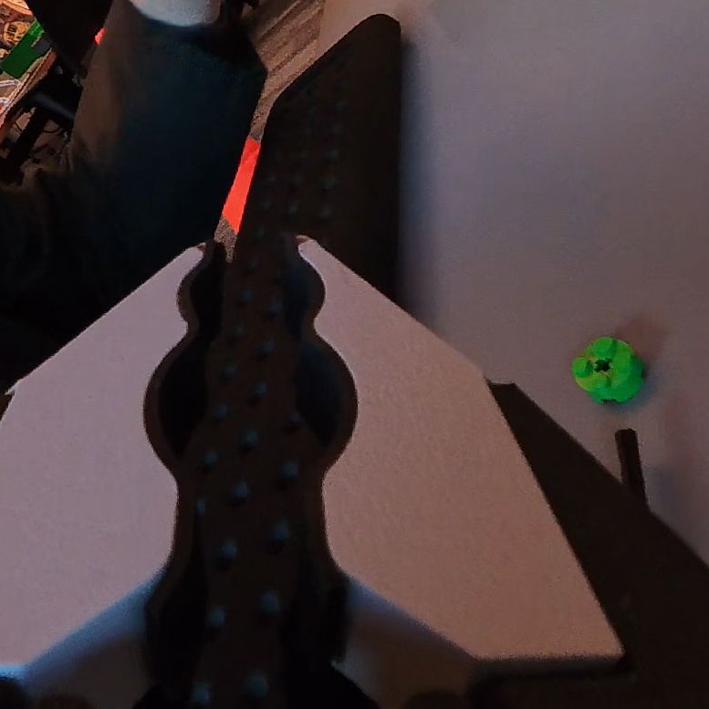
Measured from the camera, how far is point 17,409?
0.088 meters

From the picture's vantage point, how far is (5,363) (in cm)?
39.4

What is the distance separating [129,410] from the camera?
3.53 inches

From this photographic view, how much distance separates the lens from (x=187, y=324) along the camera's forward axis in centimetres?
10.5

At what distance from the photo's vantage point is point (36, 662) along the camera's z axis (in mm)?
62

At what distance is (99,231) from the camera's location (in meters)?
0.481

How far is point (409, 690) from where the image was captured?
0.237 feet
